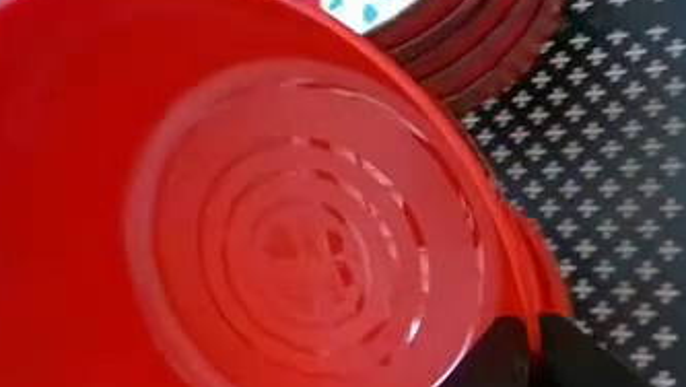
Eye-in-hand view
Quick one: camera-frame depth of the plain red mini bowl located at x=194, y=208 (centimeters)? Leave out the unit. 16.0
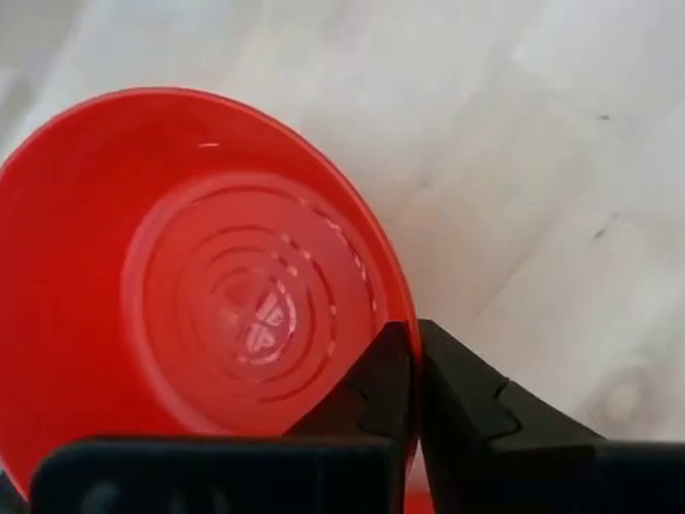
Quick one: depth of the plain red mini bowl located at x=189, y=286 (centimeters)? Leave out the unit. 14.2
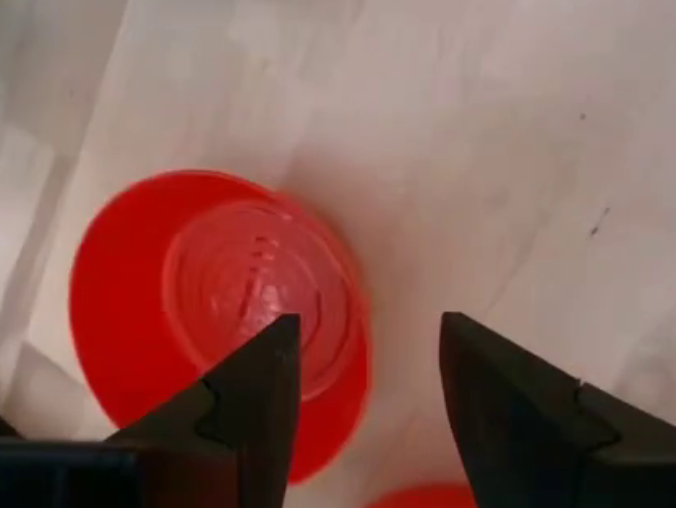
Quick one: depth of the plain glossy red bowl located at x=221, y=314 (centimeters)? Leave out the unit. 21.9
